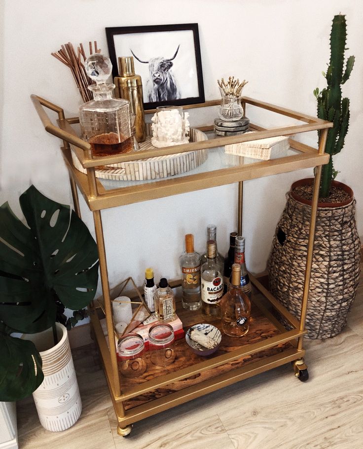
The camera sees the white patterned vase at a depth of 1.81 m.
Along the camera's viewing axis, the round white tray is 1.57 m out.
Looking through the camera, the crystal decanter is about 1.59 m away.
